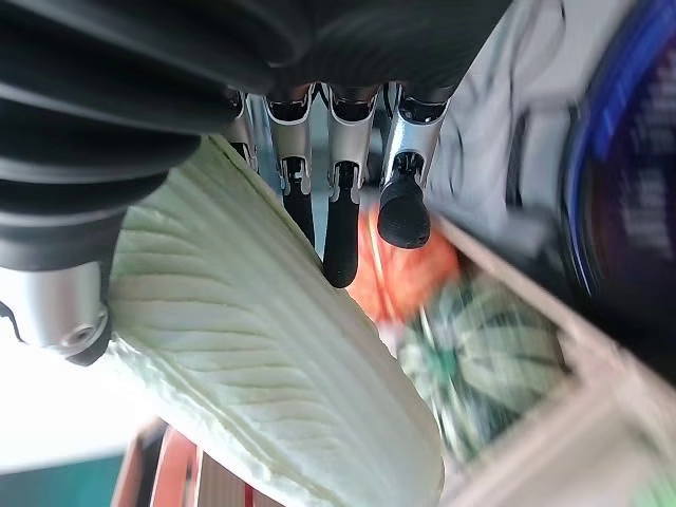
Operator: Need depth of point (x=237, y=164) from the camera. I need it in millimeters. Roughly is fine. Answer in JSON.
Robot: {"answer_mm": 99}
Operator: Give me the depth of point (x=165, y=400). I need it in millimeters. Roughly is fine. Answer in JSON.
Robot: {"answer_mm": 98}
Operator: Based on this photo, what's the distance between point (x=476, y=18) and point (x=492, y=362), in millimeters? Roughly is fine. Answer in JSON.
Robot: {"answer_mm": 435}
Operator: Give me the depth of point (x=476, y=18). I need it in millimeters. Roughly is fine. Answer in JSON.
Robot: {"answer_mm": 61}
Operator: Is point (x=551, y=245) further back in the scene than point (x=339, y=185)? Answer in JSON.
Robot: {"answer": true}
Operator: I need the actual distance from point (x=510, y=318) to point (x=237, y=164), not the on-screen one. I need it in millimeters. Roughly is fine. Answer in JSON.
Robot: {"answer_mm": 441}
